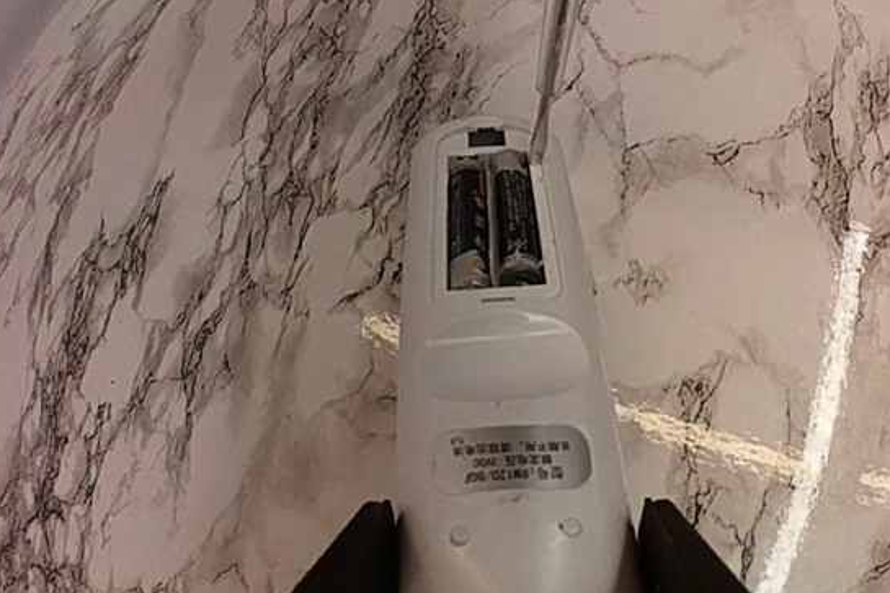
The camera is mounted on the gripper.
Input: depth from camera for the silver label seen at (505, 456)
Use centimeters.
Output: 8.8 cm, roughly.
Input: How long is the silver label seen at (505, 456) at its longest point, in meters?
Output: I make the silver label seen at (505, 456) about 0.027 m.
